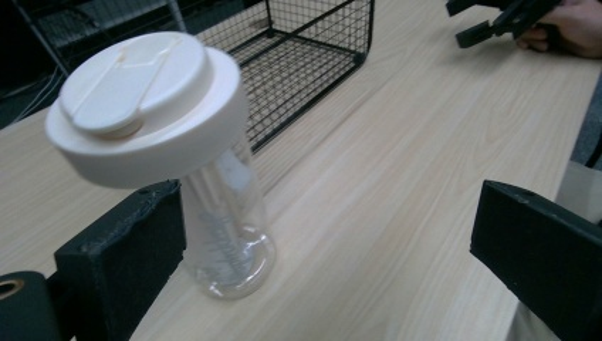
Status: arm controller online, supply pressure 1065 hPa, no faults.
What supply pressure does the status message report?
1065 hPa

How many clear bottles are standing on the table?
There is one clear bottle.

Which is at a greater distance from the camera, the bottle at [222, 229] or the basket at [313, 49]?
the basket

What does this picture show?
A clear bottle with a white lid stands on a light wooden table between dark gripper jaws, with a black wire basket behind it and a hand holding a black device at the top right.

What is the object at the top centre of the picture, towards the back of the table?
It is a black wire mesh basket.

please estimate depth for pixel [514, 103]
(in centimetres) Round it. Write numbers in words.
thirty-six centimetres

